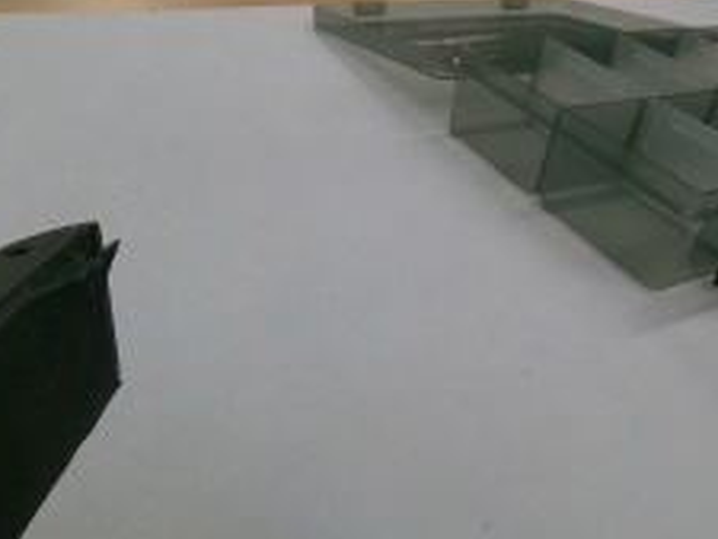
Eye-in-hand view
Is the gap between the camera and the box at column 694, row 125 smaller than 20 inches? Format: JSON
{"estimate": true}
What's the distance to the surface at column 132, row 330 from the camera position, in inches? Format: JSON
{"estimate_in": 7.7}
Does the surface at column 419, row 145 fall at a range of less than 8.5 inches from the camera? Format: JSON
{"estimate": false}
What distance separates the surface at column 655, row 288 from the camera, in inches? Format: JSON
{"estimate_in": 9.4}
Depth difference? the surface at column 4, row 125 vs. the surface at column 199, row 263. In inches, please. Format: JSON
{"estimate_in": 2.0}
